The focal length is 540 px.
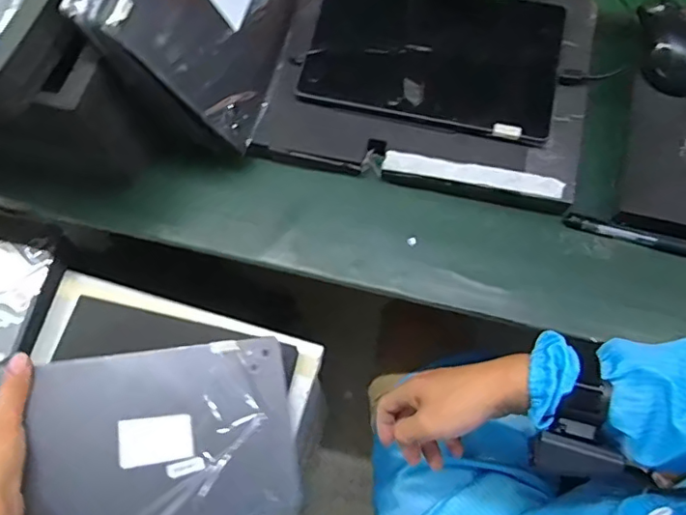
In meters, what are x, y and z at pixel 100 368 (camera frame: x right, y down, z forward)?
(-0.221, 0.102, 0.488)

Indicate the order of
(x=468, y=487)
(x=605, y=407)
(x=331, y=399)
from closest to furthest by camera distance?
(x=605, y=407), (x=468, y=487), (x=331, y=399)

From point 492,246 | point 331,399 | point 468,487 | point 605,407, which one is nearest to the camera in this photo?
point 605,407

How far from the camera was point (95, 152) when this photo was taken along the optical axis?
0.483 m

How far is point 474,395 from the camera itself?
18.23 inches

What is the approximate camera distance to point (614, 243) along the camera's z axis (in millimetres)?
517

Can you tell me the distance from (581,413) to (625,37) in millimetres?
389

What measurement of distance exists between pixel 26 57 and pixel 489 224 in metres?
0.414

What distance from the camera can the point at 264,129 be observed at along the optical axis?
1.846ft

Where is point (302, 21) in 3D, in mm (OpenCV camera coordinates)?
(-43, -254, 582)

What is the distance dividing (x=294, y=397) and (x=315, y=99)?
1.041ft

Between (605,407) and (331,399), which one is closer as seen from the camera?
(605,407)

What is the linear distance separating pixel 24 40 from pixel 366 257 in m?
0.328

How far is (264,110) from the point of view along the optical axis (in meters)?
0.543

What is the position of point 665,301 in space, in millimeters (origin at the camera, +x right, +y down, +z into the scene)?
(288, 40, 487)

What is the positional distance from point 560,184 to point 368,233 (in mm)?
187

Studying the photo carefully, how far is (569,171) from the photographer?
517 mm

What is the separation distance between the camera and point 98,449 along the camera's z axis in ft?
1.559

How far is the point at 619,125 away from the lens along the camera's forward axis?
53.5cm

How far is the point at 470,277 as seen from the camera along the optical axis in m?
0.511

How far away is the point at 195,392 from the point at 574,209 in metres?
0.401

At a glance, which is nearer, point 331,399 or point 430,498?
point 430,498

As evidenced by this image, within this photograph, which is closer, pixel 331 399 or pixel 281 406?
pixel 281 406
